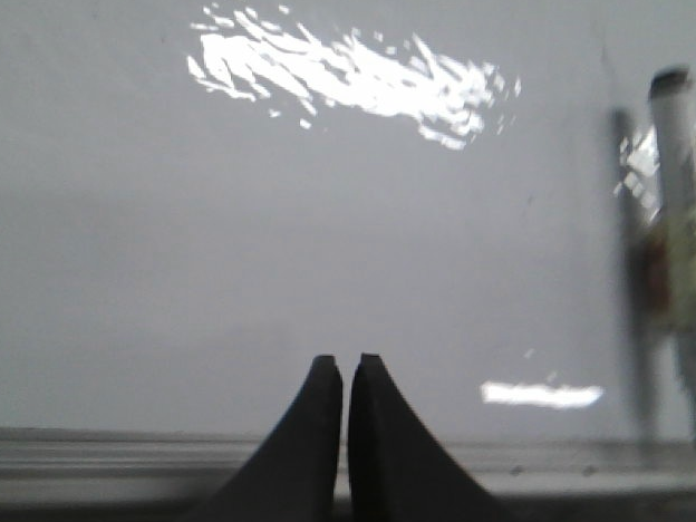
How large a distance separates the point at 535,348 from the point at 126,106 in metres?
0.17

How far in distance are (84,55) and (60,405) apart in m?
0.10

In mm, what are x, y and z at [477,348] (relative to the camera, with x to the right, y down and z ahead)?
(47, 32, 202)

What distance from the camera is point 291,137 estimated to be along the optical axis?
0.602 ft

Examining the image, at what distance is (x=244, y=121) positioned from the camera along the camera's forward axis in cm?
17.9

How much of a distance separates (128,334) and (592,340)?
170mm

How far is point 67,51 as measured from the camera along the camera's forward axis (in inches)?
6.37

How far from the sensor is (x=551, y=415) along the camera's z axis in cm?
21.0

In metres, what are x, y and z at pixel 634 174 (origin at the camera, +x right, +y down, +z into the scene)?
(0.120, -0.036, 0.232)

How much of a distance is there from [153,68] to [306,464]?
0.458ft

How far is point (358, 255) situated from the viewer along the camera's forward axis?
0.627 ft

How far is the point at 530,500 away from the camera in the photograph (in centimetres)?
19.8

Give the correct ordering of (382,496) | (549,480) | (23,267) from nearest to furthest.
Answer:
(382,496) → (23,267) → (549,480)

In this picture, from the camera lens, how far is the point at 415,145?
0.20 meters

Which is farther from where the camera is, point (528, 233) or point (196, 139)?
point (528, 233)

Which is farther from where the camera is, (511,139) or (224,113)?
(511,139)

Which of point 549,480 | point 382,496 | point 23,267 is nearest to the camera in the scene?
point 382,496

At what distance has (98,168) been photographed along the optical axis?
0.540ft

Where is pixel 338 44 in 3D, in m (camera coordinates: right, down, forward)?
(-0.003, -0.076, 0.189)

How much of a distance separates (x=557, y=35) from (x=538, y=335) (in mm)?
119

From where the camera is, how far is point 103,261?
16.4 cm

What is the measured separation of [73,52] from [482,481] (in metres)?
0.19
